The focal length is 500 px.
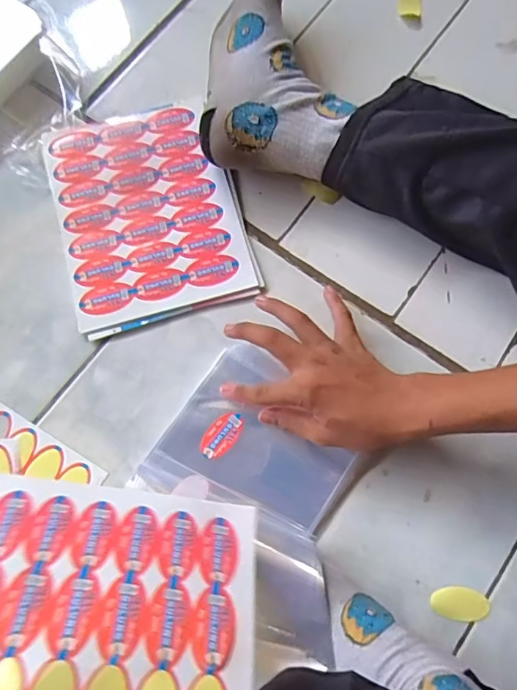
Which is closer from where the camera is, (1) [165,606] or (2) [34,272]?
(1) [165,606]

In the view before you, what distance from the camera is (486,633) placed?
404mm

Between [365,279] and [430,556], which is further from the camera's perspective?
[365,279]

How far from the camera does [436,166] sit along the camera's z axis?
433 millimetres

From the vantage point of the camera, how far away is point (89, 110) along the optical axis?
0.551 meters

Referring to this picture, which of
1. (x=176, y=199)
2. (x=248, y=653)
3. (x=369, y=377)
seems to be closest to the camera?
(x=248, y=653)

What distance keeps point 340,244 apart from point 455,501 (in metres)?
0.261

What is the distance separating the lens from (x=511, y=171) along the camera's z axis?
1.373 feet

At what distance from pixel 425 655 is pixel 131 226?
1.458ft

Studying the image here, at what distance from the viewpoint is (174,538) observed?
369 millimetres

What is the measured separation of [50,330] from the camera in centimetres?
48.2

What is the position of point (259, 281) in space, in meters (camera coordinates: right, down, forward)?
(0.001, -0.061, 0.485)

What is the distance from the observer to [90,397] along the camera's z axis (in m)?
0.468

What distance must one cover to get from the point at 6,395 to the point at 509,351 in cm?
47.5

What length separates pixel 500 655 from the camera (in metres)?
0.397

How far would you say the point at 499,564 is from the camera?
0.423 m

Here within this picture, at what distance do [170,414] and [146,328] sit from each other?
0.086 meters

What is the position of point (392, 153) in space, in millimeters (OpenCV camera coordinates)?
(117, -168, 439)

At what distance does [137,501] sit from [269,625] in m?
0.133

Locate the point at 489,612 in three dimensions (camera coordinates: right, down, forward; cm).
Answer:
(18.9, 21.9, 41.0)

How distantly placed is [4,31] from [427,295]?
526 millimetres

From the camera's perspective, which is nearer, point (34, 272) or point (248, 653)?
point (248, 653)

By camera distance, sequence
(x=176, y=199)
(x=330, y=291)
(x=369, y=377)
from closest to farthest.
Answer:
(x=369, y=377)
(x=330, y=291)
(x=176, y=199)
